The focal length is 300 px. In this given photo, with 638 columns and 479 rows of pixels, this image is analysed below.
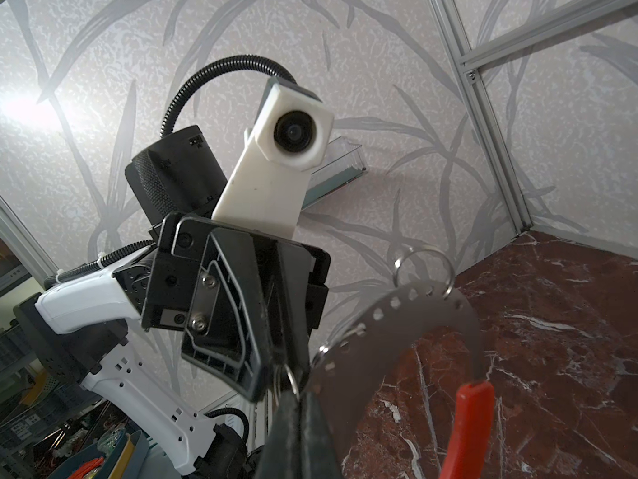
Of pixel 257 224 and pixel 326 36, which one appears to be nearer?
pixel 257 224

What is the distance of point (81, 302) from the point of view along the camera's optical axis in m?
0.307

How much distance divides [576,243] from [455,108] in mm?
361

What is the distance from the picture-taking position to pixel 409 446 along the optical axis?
476 mm

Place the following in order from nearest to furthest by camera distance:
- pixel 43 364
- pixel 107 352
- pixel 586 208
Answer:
pixel 43 364 < pixel 107 352 < pixel 586 208

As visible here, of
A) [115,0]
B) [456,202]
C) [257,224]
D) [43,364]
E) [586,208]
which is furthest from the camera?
[456,202]

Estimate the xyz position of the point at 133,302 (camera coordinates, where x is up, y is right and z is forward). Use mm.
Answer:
(-55, -173, 271)

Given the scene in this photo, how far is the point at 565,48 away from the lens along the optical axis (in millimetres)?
512

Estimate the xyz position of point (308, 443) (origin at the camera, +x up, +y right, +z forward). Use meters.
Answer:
(-0.044, -0.003, 0.071)

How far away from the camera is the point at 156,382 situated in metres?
0.444

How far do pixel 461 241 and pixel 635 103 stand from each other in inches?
15.82

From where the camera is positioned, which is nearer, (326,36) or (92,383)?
(92,383)

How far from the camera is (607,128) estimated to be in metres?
0.525

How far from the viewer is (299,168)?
0.167 meters

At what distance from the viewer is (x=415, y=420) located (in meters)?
0.504

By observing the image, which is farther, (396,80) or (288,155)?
(396,80)

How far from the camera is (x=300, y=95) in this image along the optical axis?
149 mm

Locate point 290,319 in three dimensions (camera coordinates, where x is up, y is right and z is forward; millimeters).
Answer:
(-30, -12, 123)

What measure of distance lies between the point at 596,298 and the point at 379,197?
0.416 metres

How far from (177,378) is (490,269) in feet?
2.623

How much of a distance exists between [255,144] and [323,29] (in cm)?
61.0

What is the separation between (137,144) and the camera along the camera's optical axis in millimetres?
630

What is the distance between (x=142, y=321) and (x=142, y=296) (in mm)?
117
